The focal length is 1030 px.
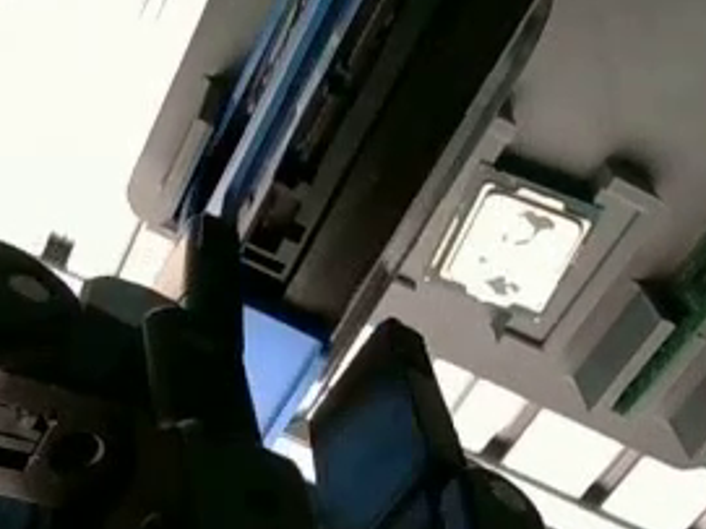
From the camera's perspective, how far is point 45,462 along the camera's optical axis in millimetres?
104

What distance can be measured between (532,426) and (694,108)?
11.3 cm

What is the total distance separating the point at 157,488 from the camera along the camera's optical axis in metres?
0.094

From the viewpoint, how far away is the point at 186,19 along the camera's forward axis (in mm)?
297

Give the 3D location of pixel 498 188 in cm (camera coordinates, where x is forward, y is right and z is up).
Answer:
(29.9, 3.9, 2.0)

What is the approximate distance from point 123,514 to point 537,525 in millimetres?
49

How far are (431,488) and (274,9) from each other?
0.162m

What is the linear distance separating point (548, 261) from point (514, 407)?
6.5 centimetres

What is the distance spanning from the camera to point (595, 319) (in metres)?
0.326

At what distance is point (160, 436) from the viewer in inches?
3.89

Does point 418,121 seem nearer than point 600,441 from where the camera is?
Yes

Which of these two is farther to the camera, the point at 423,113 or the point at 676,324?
the point at 676,324

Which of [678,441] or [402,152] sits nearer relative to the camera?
[402,152]

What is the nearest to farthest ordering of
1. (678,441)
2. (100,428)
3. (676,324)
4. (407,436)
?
(100,428) → (407,436) → (676,324) → (678,441)

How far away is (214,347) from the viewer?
114 mm

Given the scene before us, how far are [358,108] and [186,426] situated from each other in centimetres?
6.3

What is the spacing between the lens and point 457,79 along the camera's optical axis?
0.465 feet

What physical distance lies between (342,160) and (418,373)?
3.2 cm

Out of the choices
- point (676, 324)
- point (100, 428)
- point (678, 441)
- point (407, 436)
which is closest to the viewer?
point (100, 428)

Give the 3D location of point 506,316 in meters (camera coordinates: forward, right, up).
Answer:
(0.323, 0.046, -0.017)

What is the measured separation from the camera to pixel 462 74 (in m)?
0.141

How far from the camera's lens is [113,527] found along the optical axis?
10.3cm

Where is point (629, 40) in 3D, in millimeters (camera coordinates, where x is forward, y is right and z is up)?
(295, 72, 58)
